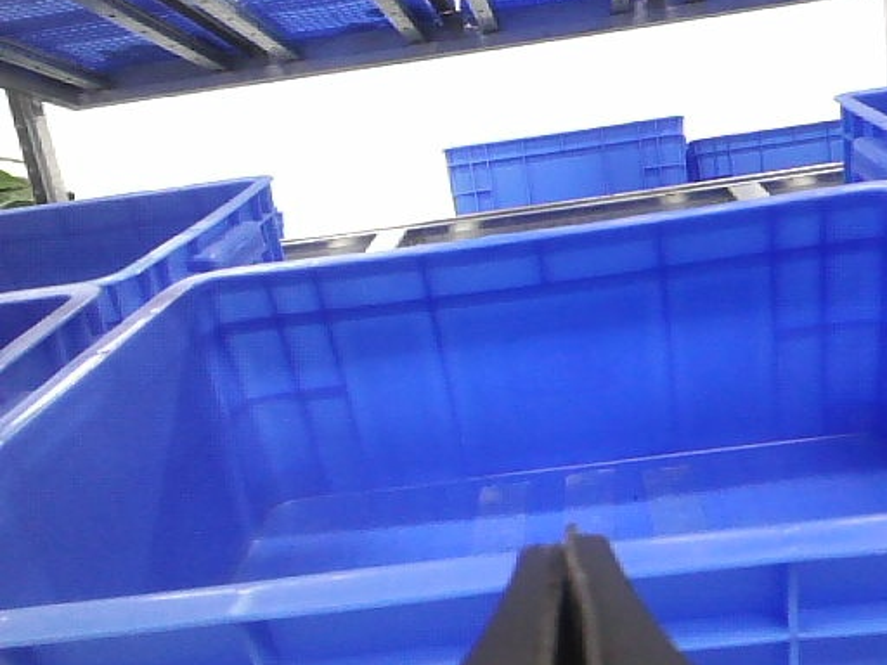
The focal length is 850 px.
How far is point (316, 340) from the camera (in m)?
0.521
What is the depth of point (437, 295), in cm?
50.8
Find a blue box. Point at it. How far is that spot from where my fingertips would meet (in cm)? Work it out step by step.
Where the fingertips would meet: at (571, 605), depth ~ 11.7 cm
Blue box: at (633, 156), depth ~ 154.3 cm
Forward = object depth - fingertip depth = 154.3 - 11.7 = 142.6 cm
Right of the fingertips ~ 14.9 cm
Down from the fingertips ~ -42.0 cm
Straight-line distance = sqrt(forward**2 + right**2 + down**2) = sqrt(142.6**2 + 14.9**2 + (-42.0)**2) = 149.4 cm
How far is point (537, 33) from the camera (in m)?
2.104
